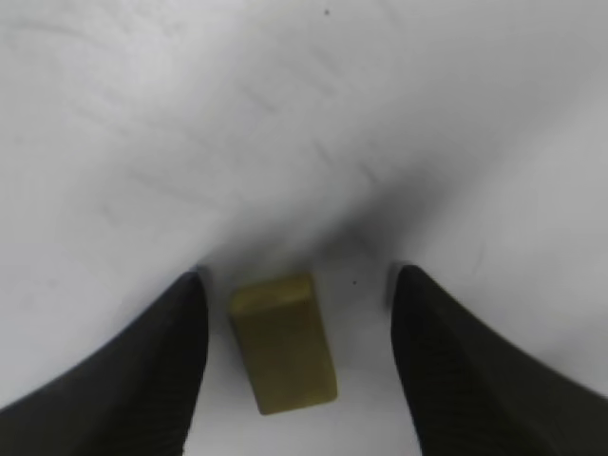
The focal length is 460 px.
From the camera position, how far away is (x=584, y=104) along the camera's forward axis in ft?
0.352

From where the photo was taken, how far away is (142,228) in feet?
0.379

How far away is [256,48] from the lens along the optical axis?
0.333 ft

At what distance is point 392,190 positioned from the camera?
114mm

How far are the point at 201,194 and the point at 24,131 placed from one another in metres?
0.042

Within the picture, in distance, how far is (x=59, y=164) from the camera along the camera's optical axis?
0.110m

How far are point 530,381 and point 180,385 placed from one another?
0.066m

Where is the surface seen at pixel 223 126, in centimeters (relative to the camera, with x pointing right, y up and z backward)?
(-1.9, 1.9, -10.7)

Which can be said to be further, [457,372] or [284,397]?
[284,397]

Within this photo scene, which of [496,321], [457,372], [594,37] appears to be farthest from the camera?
[496,321]

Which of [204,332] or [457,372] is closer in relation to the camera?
[457,372]

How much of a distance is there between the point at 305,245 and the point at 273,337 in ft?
0.079

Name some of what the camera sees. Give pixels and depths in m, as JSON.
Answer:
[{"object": "yellow-brown eraser", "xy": [283, 341], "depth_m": 0.116}]

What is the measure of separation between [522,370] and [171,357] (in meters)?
0.063

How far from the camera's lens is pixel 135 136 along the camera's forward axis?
0.353 ft

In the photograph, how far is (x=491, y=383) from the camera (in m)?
0.072

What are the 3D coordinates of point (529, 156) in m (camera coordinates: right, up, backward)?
(0.053, 0.013, -0.111)

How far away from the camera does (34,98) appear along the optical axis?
0.104 metres
